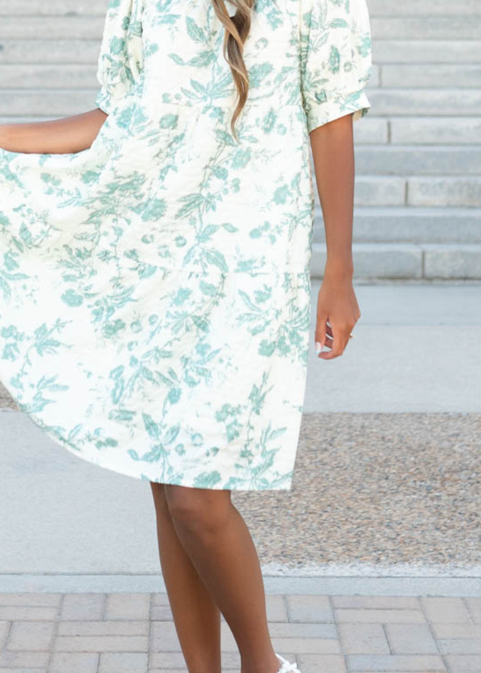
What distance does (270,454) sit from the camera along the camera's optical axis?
102 inches

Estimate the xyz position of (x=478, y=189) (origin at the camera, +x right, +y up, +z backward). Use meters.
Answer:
(1.31, 0.81, -8.27)

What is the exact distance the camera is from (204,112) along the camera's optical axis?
2527mm

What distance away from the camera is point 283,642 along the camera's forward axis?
332cm

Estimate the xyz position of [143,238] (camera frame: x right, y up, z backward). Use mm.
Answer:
(-169, 170, -2599)

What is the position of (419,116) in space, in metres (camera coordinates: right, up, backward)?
(1.10, 1.34, -9.11)

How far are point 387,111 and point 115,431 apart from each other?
22.2 feet

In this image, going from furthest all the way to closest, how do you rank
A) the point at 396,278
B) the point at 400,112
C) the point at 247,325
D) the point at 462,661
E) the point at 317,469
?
the point at 400,112
the point at 396,278
the point at 317,469
the point at 462,661
the point at 247,325

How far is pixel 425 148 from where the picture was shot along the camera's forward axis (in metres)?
8.60

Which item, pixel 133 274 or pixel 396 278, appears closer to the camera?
pixel 133 274

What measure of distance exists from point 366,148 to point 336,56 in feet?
20.3

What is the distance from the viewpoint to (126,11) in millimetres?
2672

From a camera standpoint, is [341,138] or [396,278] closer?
[341,138]

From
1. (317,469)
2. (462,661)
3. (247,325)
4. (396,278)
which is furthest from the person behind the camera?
(396,278)

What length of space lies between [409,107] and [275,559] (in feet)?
18.8

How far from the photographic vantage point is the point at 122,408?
2.62 m

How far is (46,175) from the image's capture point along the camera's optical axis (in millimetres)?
2707

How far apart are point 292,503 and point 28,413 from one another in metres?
1.72

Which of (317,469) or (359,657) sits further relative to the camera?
(317,469)

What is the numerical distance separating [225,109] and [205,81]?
0.21ft

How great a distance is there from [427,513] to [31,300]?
182 cm

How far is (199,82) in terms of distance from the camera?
8.34ft

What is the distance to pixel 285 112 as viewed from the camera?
8.35 feet
